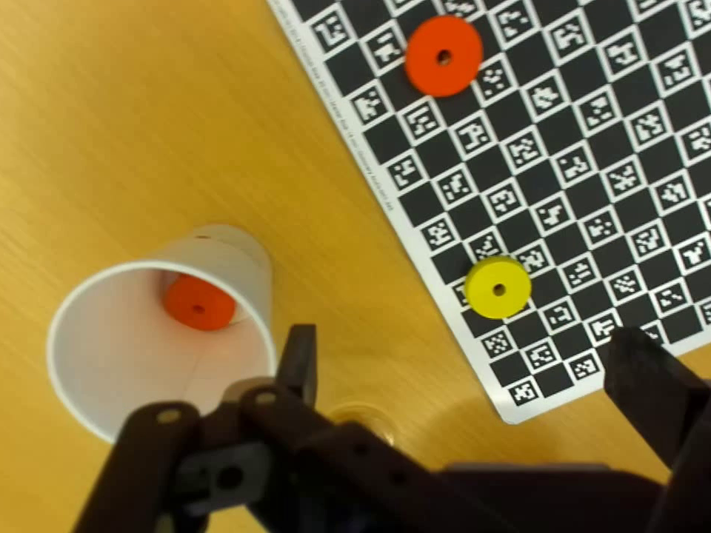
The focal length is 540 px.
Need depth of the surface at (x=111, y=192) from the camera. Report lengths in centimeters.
30.3 cm
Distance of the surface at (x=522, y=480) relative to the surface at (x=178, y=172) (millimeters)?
257 mm
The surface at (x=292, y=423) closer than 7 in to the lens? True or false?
True
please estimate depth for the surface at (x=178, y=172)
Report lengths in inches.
11.8 in
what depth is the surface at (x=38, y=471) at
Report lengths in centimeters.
36.2 cm
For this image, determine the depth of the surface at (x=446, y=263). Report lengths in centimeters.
31.1 cm
